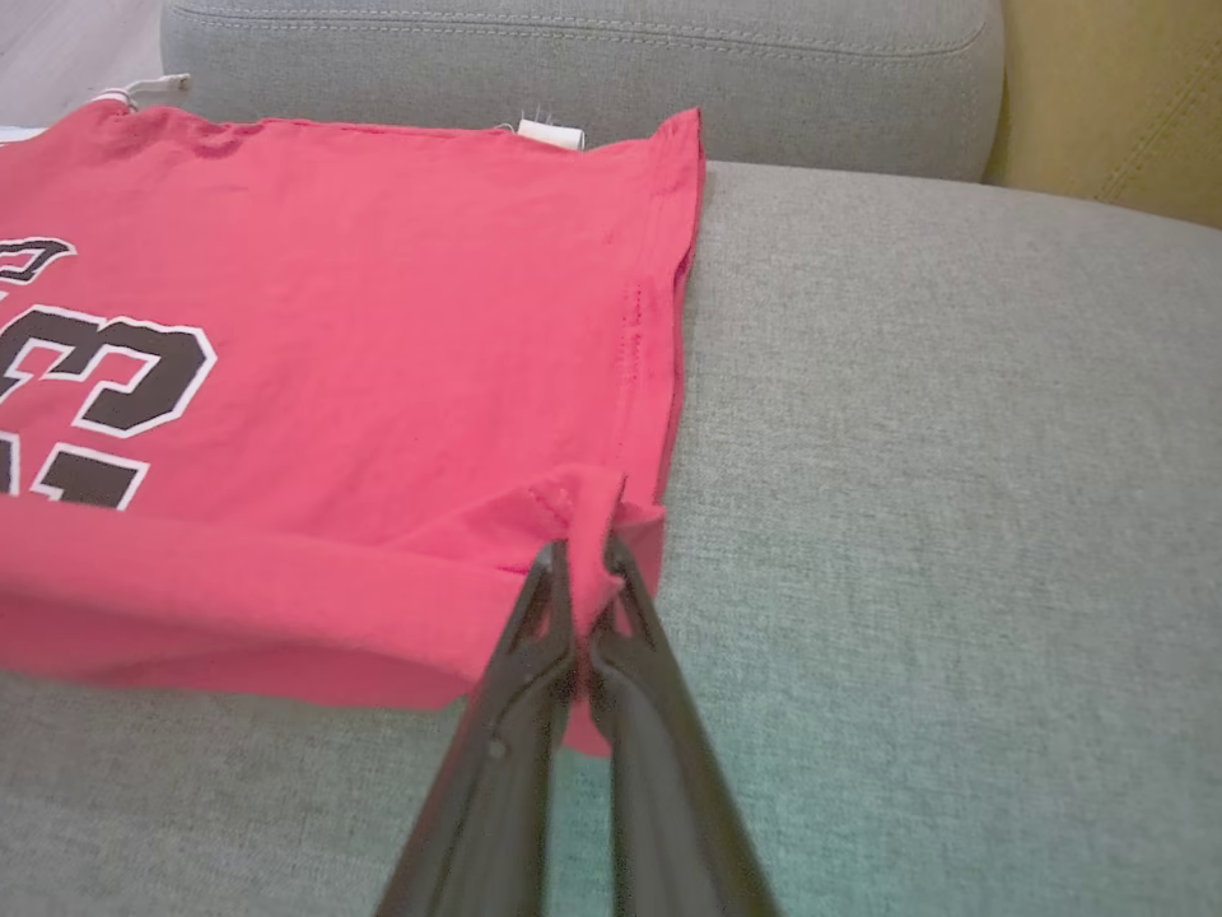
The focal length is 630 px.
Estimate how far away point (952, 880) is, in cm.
13.1
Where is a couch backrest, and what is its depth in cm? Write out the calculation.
Pixel: (575, 65)
Endpoints: (192, 91), (1002, 91)
Size in the image = 1002 − 192 = 810 px
True size ≈ 50.1 cm
Distance = focal length × true size / size in the image = 630 × 50.1 / 810 = 39.0 cm
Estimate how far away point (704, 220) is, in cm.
22.9
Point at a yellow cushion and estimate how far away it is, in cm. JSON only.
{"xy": [1199, 115], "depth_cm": 27.7}
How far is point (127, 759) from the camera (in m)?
0.140
